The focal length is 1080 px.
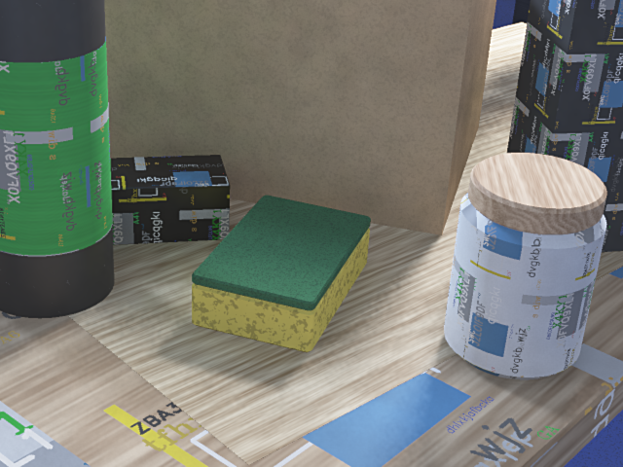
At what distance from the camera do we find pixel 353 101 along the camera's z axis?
0.695 meters

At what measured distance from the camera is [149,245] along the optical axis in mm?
688

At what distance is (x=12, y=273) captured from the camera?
0.596 m

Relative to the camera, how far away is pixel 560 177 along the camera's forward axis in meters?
0.563

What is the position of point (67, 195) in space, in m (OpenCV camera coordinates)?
(-0.130, -0.020, 0.579)

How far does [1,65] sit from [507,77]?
1.895ft

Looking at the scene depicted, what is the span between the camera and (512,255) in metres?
0.542

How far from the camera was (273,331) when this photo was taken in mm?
592

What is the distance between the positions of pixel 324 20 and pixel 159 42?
0.114 m

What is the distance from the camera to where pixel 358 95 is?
0.692 meters

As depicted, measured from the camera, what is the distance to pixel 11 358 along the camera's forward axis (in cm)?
57.4

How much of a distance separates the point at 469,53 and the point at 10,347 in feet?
1.097

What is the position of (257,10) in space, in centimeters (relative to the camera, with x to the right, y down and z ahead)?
(-3.4, -14.1, 68.4)

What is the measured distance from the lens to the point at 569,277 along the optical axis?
0.548m

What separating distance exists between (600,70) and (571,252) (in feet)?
0.515

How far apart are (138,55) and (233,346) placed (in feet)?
0.757

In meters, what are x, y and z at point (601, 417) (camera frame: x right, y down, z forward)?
(0.157, 0.100, 0.583)
